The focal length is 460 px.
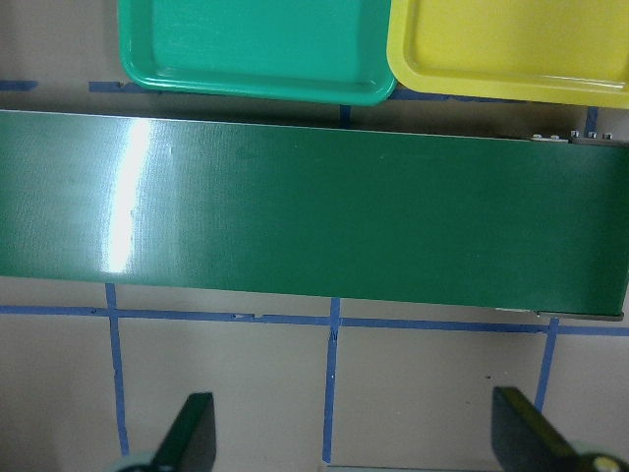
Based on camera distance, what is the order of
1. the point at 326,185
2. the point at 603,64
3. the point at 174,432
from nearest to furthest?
the point at 174,432 → the point at 326,185 → the point at 603,64

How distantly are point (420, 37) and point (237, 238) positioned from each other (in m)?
0.249

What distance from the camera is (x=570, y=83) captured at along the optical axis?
0.419m

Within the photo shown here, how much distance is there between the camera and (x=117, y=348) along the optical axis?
1.697ft

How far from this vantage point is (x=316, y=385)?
522mm

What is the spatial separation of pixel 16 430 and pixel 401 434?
1.528 feet

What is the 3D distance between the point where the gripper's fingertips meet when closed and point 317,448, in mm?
432

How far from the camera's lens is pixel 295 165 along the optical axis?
38.9 centimetres

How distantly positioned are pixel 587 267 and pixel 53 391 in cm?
58.5

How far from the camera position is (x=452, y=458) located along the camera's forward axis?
1.781 ft

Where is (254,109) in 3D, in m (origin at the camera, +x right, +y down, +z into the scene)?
(-0.061, -0.123, 0.444)

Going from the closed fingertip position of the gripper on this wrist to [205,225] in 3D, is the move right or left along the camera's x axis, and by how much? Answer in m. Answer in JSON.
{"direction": "left", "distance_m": 0.110}

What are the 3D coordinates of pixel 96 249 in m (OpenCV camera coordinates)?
(-0.198, 0.012, 0.411)

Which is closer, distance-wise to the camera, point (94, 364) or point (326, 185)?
point (326, 185)

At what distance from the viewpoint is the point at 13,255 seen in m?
0.413

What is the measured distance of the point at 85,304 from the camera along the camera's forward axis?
0.504m

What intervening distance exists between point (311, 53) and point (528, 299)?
0.300 metres

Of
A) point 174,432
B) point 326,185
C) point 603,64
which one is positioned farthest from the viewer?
point 603,64

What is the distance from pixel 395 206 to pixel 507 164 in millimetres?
99

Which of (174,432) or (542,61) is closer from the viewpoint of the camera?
(174,432)

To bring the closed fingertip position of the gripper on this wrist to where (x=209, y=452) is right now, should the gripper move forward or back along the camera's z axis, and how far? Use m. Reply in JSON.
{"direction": "back", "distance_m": 0.021}

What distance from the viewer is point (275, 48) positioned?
0.427m

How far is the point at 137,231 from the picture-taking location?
1.336 feet

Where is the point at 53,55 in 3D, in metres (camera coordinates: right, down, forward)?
(-0.253, -0.173, 0.437)

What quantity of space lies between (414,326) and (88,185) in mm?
352

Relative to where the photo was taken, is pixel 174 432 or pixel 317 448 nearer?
pixel 174 432

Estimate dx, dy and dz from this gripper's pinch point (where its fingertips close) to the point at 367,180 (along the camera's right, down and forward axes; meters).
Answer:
(0.031, -0.105, 0.230)
